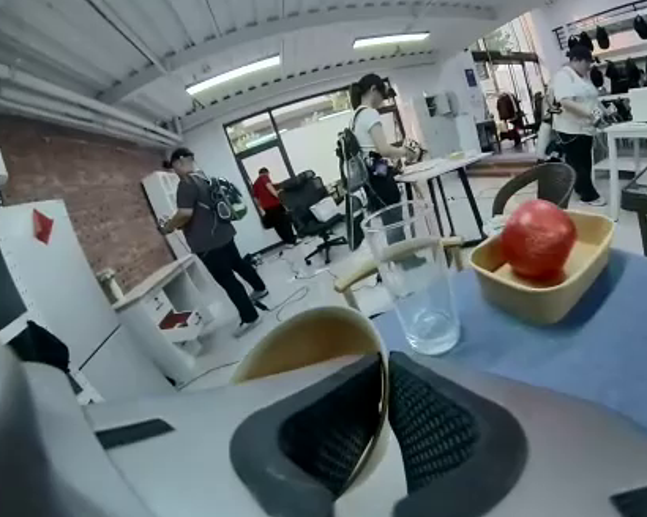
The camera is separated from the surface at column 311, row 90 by 4.06 m.
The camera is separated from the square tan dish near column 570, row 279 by 0.13 m.
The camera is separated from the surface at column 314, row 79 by 3.86 m.
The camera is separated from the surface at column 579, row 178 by 1.41 m.
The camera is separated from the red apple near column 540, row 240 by 0.16 m.
